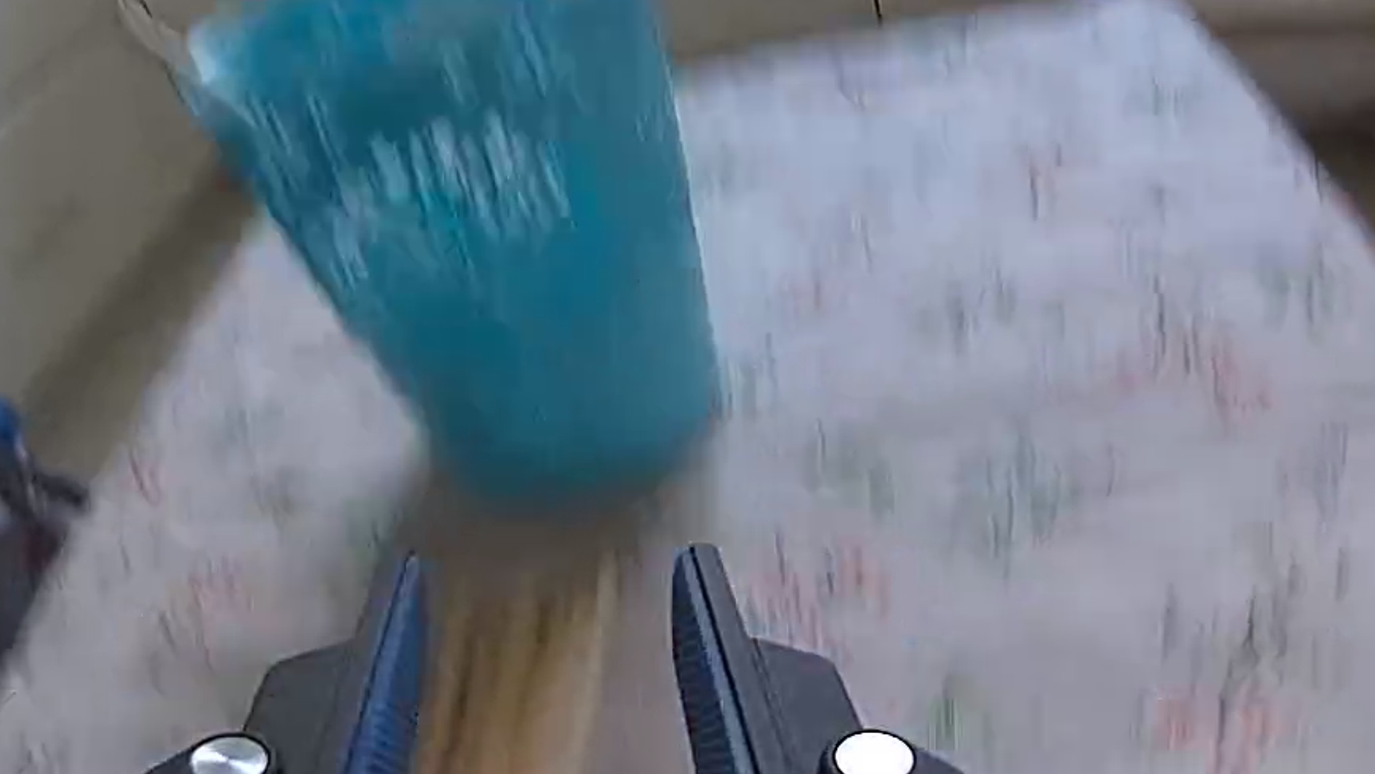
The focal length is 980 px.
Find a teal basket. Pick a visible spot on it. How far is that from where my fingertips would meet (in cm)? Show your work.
Where the fingertips would meet: pixel (559, 610), depth ≈ 12.9 cm
Teal basket: pixel (452, 111), depth ≈ 20.9 cm
Ahead = object depth - fingertip depth = 20.9 - 12.9 = 8.0 cm
Right of the fingertips ≈ -2.3 cm
Down from the fingertips ≈ -8.7 cm
Total distance = √(ahead² + right² + down²) = √(8.0² + (-2.3)² + (-8.7)²) = 12.0 cm
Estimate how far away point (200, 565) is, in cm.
33.6
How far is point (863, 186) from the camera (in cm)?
37.5
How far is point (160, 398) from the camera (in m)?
0.43
